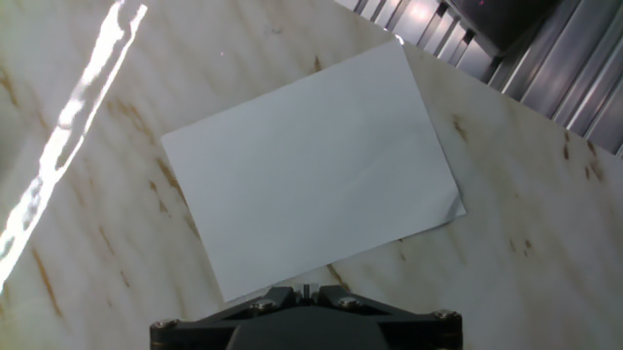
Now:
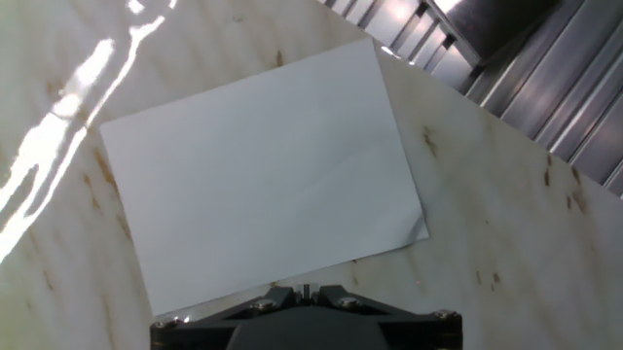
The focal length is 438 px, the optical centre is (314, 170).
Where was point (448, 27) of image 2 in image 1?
[467, 23]
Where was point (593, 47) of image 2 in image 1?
[598, 32]
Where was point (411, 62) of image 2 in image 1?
[436, 58]
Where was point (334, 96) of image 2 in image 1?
[369, 94]
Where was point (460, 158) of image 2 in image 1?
[487, 141]
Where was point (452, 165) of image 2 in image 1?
[480, 147]
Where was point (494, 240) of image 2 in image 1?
[523, 211]
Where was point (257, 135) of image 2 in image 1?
[302, 134]
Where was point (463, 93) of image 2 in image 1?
[486, 82]
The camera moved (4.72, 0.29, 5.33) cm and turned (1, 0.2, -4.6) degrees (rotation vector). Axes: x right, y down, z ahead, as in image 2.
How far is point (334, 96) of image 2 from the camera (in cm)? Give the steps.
In image 1: (369, 94)
Lens distortion: small
Corrected for the turn = (369, 94) rotated by (-1, -0.2, 4.6) degrees = (373, 106)
Shift in x = 373 − 334 = 39 px
Pixels from centre = 373 − 314 = 59 px
Depth = (focal length × move right − pixels from centre × move ahead) / shift = (438 × 4.72 − 59 × 5.33) / 39 = (2067.36 − 314.47) / 39 = 1752.89 / 39 = 44.9 cm
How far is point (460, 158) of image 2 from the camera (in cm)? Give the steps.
In image 1: (487, 141)
Lens distortion: small
Corrected for the turn = (487, 141) rotated by (-1, -0.2, 4.6) degrees = (487, 163)
Shift in x = 487 − 460 = 27 px
Pixels from centre = 487 − 314 = 173 px
Depth = (focal length × move right − pixels from centre × move ahead) / shift = (438 × 4.72 − 173 × 5.33) / 27 = (2067.36 − 922.09) / 27 = 1145.27 / 27 = 42.4 cm
